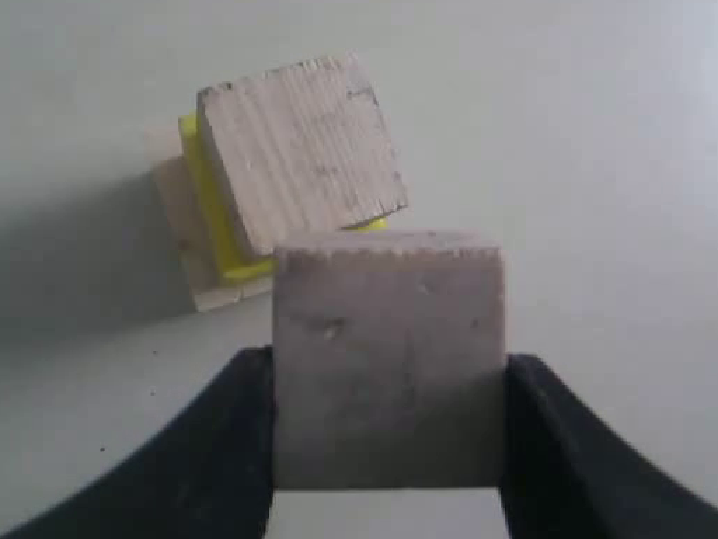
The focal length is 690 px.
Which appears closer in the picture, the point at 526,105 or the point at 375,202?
the point at 375,202

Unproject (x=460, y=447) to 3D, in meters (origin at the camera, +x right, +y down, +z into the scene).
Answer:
(0.013, 0.022, 0.087)

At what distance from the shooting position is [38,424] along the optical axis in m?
0.357

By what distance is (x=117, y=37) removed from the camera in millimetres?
372

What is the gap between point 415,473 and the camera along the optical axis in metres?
0.081

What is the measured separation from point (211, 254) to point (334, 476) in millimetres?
229

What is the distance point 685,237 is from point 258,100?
339mm

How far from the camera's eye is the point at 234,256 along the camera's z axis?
24.2cm

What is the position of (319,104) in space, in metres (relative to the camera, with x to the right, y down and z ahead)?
(-0.012, -0.049, 0.201)

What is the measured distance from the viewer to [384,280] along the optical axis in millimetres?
109

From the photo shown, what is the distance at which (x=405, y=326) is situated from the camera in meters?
0.110

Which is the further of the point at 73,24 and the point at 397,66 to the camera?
the point at 397,66

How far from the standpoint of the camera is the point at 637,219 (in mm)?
430

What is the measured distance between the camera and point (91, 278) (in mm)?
364

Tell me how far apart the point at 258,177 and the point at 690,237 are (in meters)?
0.341

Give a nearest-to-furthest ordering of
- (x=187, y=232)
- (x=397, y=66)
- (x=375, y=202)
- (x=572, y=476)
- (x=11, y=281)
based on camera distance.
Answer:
(x=572, y=476) → (x=375, y=202) → (x=187, y=232) → (x=11, y=281) → (x=397, y=66)

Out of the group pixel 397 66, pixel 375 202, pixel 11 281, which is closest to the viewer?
pixel 375 202

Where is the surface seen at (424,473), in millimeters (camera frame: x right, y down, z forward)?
(7, 23, 80)

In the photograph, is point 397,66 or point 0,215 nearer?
point 0,215

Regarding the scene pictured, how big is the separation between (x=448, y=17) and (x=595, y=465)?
0.375 metres

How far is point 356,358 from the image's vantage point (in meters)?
0.111

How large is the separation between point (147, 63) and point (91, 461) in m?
0.207

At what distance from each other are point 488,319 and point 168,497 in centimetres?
5.6
